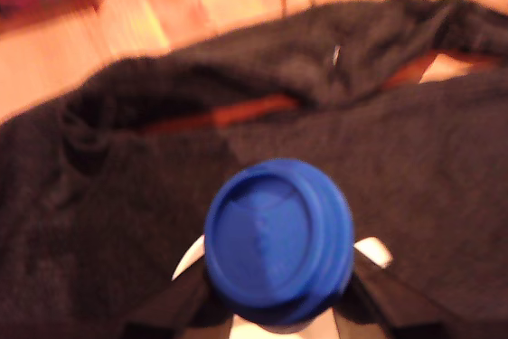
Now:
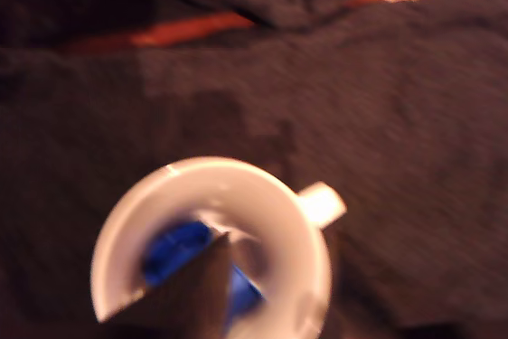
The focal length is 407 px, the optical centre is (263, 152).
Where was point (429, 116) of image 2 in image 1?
[476, 179]
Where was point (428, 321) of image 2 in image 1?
on the gripper
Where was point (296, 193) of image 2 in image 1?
hidden
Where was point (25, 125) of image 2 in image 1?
[107, 193]
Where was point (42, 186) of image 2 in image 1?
[117, 245]
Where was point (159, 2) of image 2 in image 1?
[219, 90]
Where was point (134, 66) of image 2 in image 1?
[197, 142]
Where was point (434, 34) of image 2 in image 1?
[472, 105]
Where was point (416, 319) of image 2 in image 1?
on the gripper
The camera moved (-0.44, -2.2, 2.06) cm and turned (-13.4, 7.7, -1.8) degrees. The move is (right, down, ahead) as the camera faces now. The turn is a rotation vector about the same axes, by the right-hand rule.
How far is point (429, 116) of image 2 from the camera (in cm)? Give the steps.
Same point in image 1: (476, 179)
Lens distortion: small
Without the rotation = (476, 179) rotated by (13.4, -7.7, 1.8) degrees = (413, 90)
Shift in y = 90 - 116 = -26 px
Pixels from centre = 90 - 152 = -62 px
Depth = (focal length * move down - pixels from centre * move ahead) / shift = (407 * (-2.2) - (-62) * 2.06) / (-26) = (-895.4 - (-127.72)) / (-26) = -767.68 / (-26) = 29.5 cm
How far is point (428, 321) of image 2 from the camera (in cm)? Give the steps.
Same point in image 1: it moves with the camera, so can't triangulate
Depth by eye ~ 7.5 cm
